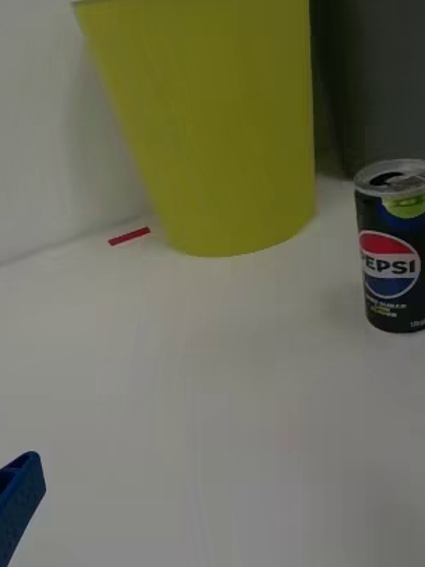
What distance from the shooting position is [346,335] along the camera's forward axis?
375 millimetres

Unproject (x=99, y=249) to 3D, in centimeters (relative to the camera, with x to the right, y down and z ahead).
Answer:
(-11.9, -3.6, 59.8)

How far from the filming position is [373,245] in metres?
0.334

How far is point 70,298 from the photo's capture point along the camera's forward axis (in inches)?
20.57

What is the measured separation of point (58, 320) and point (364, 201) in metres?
0.293

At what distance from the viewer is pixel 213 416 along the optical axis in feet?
1.109

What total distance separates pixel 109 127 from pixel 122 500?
0.414 meters

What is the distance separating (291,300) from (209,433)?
0.144 metres

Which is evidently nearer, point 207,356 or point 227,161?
point 207,356

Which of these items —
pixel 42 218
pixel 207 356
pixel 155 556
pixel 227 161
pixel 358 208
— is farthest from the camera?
pixel 42 218

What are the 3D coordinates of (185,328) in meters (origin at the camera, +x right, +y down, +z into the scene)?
(-0.021, 0.036, 0.433)

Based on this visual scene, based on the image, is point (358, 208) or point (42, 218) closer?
point (358, 208)

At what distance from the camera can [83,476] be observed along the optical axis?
32.1 centimetres

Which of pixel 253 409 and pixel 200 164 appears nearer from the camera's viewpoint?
pixel 253 409

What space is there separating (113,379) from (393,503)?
217 millimetres

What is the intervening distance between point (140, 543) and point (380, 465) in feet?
0.419

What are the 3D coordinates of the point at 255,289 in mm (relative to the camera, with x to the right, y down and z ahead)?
(36, 6, 458)

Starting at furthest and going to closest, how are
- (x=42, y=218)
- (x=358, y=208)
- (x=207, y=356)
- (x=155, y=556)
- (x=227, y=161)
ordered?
(x=42, y=218) → (x=227, y=161) → (x=207, y=356) → (x=358, y=208) → (x=155, y=556)

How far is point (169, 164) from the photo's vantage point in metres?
0.479

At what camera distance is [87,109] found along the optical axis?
58.1 centimetres

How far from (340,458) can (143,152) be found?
0.319 meters

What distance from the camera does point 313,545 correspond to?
0.245 meters

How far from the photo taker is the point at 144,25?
40.5cm
